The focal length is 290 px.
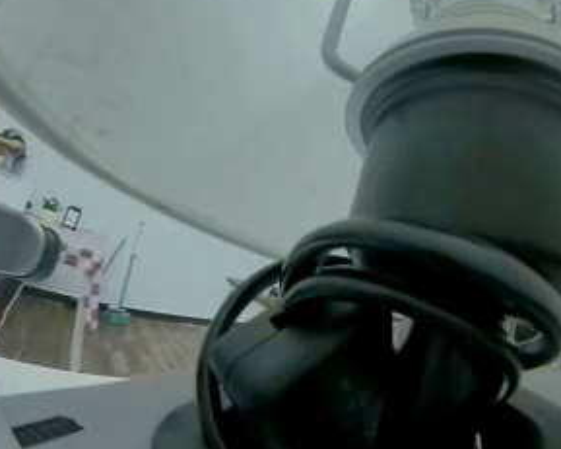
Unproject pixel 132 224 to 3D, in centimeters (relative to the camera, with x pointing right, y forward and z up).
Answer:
(-146.3, 297.1, -1.8)

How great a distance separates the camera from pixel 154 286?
3068 mm

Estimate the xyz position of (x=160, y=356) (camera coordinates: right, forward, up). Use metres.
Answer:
(-0.977, 2.314, -1.023)

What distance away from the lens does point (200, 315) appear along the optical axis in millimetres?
3332

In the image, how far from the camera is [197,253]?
3.31 metres

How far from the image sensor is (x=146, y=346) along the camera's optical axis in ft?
7.87

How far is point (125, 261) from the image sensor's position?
2914 millimetres

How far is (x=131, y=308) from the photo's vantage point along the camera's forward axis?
2914mm

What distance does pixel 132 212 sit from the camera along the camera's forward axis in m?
2.96

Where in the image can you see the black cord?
(358, 290)

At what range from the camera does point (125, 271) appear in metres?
2.91
